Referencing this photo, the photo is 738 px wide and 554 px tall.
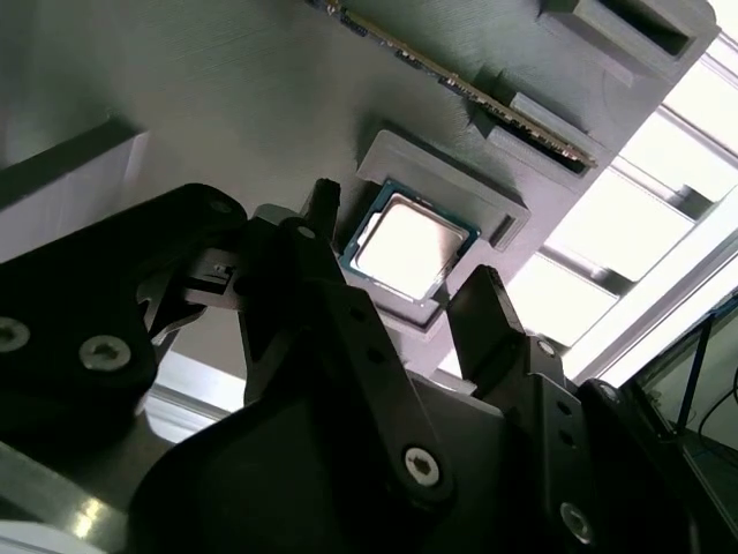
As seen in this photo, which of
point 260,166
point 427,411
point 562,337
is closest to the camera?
point 427,411

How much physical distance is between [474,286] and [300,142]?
0.248 ft

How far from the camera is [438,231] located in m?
0.155

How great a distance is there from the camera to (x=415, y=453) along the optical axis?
0.066 metres

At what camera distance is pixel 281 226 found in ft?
0.371

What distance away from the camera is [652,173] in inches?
6.39

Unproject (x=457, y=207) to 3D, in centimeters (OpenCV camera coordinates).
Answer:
(3.0, -2.2, 15.3)

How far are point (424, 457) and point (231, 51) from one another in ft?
0.429

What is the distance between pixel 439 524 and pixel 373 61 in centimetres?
12.7

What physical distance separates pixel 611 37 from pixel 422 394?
102mm

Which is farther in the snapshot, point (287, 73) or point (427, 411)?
point (287, 73)

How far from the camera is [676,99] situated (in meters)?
0.149

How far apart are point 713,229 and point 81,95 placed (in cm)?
23.1

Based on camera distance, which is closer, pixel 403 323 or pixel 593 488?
pixel 593 488

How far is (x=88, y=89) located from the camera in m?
0.148

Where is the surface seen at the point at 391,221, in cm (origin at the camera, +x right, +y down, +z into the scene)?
(0.8, -1.8, 15.3)

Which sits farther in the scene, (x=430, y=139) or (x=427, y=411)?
(x=430, y=139)

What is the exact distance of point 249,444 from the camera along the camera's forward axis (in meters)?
0.062

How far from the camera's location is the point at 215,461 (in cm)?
5.8

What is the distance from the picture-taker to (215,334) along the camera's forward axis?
0.200 meters

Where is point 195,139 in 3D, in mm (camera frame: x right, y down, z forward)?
(-59, -46, 155)

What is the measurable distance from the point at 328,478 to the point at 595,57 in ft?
0.459

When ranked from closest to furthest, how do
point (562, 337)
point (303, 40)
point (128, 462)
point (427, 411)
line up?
point (128, 462) < point (427, 411) < point (303, 40) < point (562, 337)
